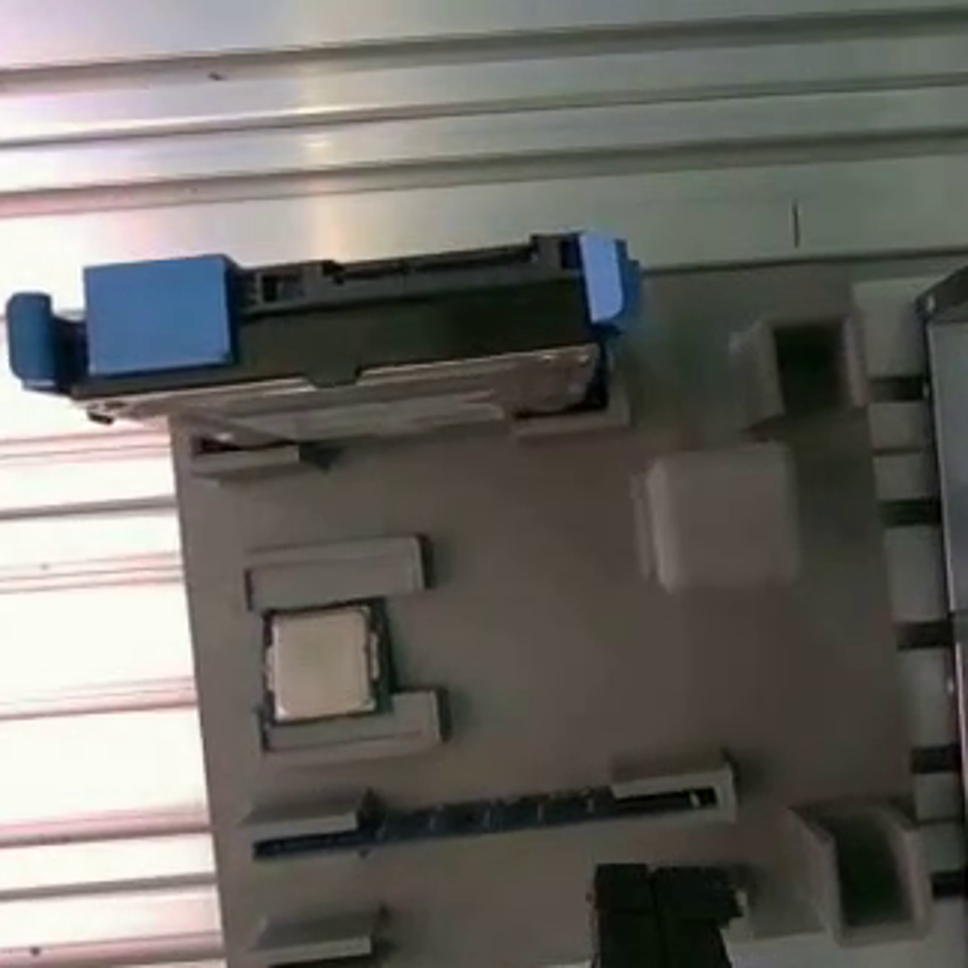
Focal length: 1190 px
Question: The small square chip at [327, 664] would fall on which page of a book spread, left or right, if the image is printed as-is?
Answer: left

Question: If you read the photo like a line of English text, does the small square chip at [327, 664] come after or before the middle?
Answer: before

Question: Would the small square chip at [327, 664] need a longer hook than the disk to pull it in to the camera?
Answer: yes

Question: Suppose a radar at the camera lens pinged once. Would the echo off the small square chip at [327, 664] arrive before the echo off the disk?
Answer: no

